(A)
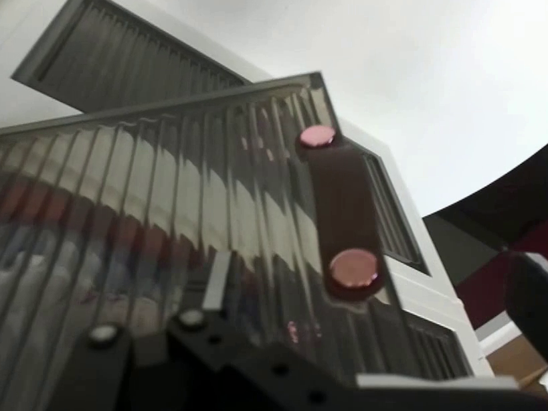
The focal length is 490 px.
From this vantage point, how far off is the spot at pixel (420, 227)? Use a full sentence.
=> Looking through the camera, the spot at pixel (420, 227) is about 549 millimetres away.
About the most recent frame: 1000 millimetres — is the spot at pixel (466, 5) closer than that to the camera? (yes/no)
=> Yes
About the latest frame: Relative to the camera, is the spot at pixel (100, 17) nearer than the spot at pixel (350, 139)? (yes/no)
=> Yes
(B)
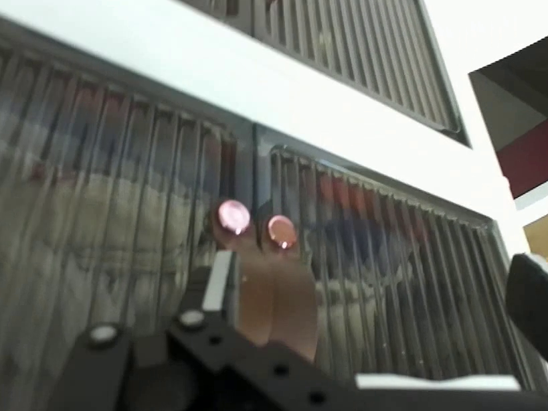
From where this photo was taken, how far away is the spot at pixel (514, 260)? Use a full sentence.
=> Looking through the camera, the spot at pixel (514, 260) is about 156 millimetres away.
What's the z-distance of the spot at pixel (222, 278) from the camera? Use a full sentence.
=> The camera sees the spot at pixel (222, 278) at a depth of 135 millimetres.
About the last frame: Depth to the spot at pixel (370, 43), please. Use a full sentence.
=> The distance from the camera to the spot at pixel (370, 43) is 382 millimetres.
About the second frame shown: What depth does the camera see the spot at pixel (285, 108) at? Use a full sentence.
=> Along the camera's viewing axis, the spot at pixel (285, 108) is 285 millimetres out.
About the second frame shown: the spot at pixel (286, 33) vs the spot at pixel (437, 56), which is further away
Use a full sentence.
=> Comparing the spot at pixel (437, 56) and the spot at pixel (286, 33), the more distant object is the spot at pixel (437, 56).
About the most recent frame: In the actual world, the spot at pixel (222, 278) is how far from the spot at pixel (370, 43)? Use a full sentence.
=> The distance from the spot at pixel (222, 278) to the spot at pixel (370, 43) is 300 millimetres.
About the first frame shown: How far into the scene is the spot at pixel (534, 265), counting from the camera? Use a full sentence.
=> The z-distance from the camera to the spot at pixel (534, 265) is 145 millimetres.
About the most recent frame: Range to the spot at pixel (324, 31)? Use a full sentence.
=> The estimated depth of the spot at pixel (324, 31) from the camera is 351 millimetres.
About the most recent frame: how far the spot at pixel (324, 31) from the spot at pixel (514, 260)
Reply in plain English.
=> Straight-line distance, the spot at pixel (324, 31) to the spot at pixel (514, 260): 244 millimetres.
